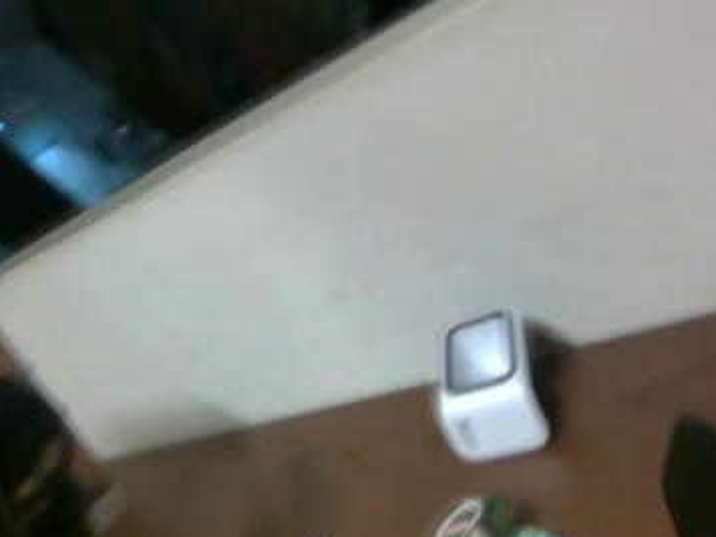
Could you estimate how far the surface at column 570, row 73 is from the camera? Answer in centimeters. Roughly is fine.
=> 56cm
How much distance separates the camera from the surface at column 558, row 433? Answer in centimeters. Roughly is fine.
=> 60cm
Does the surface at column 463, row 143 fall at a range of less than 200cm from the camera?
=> yes
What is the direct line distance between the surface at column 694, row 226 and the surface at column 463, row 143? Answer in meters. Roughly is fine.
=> 0.22m
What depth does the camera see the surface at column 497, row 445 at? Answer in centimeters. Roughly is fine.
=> 61cm
